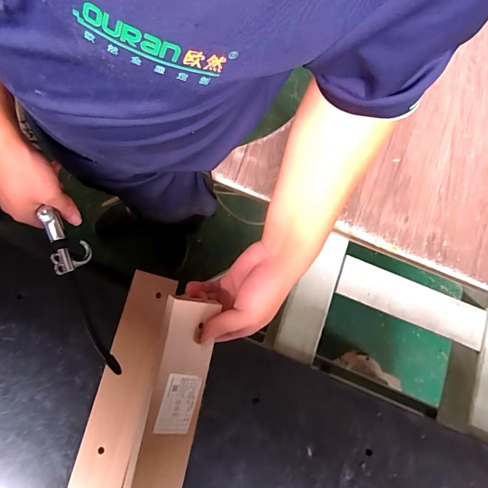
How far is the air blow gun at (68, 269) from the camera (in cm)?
41.4
